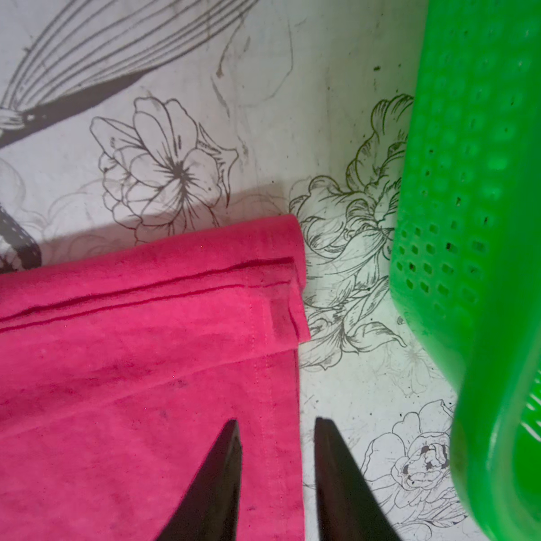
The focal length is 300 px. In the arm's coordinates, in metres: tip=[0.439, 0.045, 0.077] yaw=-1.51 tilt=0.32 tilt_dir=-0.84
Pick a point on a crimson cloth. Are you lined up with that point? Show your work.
Crimson cloth: at (51, 389)
Going straight down, the gripper lands at: (256, 351)
Gap right in the picture ≈ -0.087 m
Gap up in the picture ≈ -0.008 m
Picture right, in the arm's axes = (cos(yaw), sin(yaw)) = (cos(-1.51), sin(-1.51)) = (0.061, -0.998)
Picture up, in the arm's axes = (-sin(yaw), cos(yaw)) = (0.998, 0.061)
Move = gap right × picture right + gap up × picture up = -0.087 × (0.061, -0.998) + (-0.008) × (0.998, 0.061) = (-0.013, 0.086) m
New position = tip + move = (0.439, 0.045) + (-0.013, 0.086) = (0.426, 0.131) m
Length of the move = √((-0.013)² + 0.086²) = 0.087 m
Lined up (within 0.02 m)? 0.087 ≥ 0.02, so no
